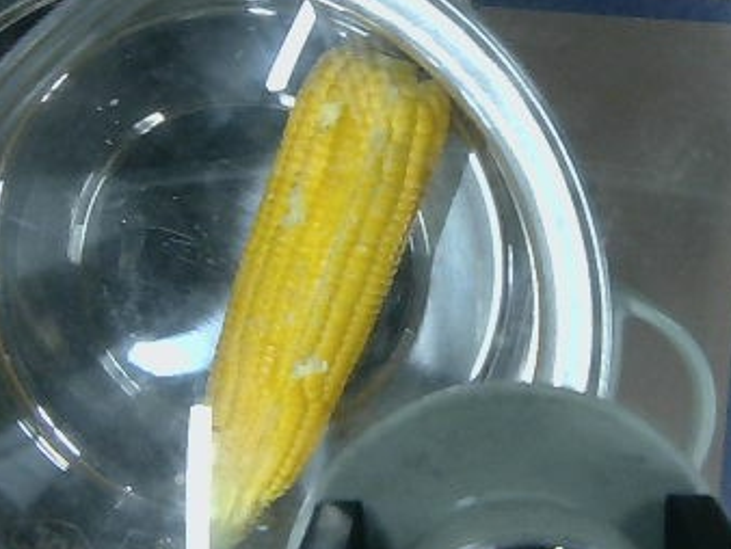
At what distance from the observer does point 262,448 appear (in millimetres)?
338

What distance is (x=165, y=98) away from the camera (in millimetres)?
363

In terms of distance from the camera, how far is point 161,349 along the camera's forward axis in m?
0.386

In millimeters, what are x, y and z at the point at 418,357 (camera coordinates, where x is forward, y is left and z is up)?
(376, -20, -31)

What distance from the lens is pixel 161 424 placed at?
0.382m

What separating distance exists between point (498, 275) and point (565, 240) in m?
0.079

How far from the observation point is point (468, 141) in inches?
13.27

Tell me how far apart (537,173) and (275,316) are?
0.327 ft

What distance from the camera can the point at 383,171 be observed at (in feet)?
1.030

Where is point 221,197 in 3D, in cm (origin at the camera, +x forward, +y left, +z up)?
(38.0, 5.4, 2.9)

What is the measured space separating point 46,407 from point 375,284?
128mm

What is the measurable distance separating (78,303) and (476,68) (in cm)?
18.1

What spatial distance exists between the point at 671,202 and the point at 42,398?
251 mm

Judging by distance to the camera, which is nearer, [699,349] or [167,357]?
[167,357]

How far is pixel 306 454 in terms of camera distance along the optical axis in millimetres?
343

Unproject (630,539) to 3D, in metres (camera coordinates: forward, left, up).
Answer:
(0.146, -0.038, -0.038)

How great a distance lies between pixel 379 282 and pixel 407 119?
0.055m

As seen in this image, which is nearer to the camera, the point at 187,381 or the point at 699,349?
the point at 187,381

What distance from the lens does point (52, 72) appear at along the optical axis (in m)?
0.222

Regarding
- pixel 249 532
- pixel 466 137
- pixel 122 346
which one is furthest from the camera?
pixel 122 346

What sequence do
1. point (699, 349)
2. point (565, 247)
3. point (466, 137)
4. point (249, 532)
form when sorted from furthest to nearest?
point (699, 349) > point (249, 532) > point (466, 137) > point (565, 247)

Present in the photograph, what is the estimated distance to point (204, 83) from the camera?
1.182ft

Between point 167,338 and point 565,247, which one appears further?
point 167,338
